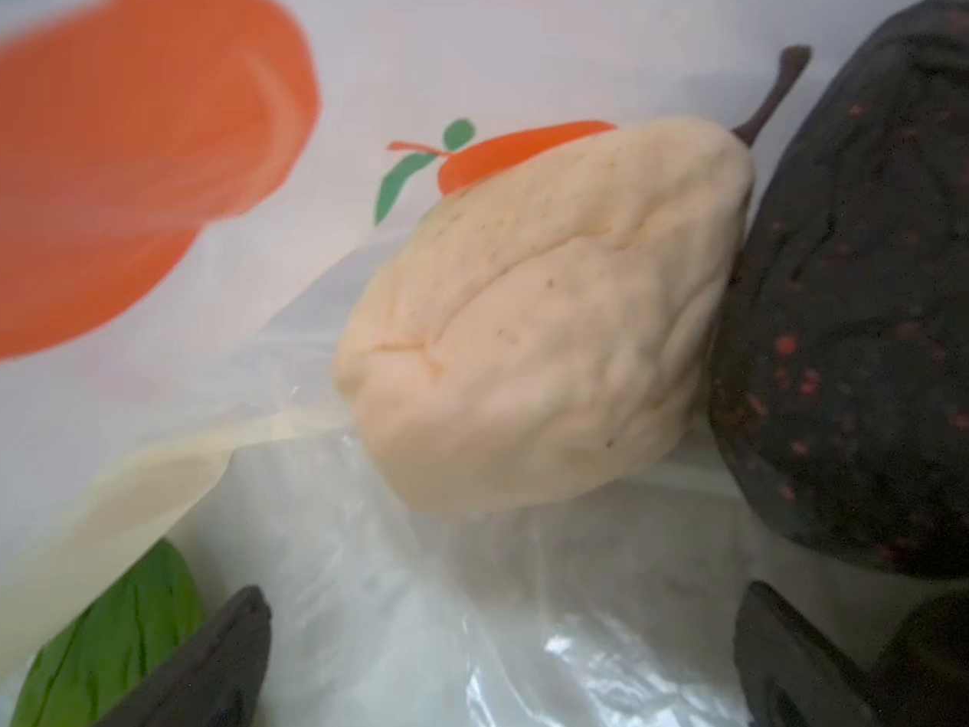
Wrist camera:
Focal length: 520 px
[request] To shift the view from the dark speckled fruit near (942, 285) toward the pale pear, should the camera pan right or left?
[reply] left
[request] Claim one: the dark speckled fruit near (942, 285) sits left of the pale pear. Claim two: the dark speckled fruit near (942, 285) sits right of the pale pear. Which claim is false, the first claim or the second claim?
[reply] the first claim
